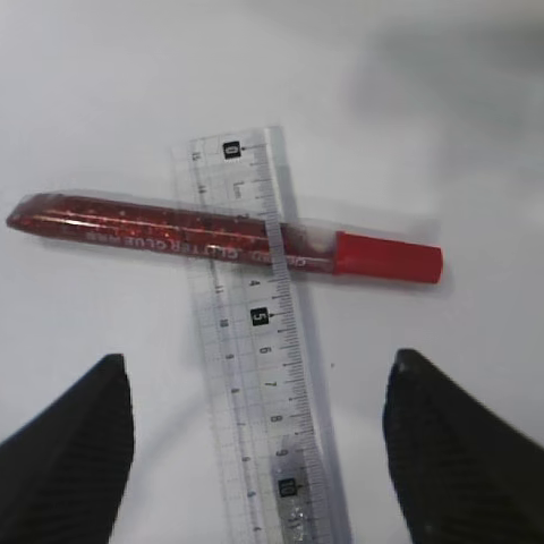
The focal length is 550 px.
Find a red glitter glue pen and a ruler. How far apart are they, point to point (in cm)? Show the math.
Red glitter glue pen: at (59, 215), depth ≈ 16.6 cm
Ruler: at (280, 501), depth ≈ 16.9 cm
Offset in the image plane ≈ 10.8 cm
Depth offset = 16.9 - 16.6 = 0.3 cm
Total distance = sqrt(offset in the image plane^2 + depth offset^2) = sqrt(10.8^2 + 0.3^2) = 10.8 cm
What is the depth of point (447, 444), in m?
0.088
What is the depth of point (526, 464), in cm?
7.6
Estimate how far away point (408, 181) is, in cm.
17.9
